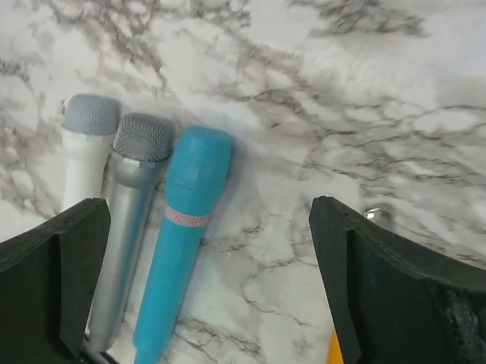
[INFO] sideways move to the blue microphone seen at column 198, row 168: Left 1.2 centimetres.
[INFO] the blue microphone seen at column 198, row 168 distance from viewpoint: 27.7 centimetres.
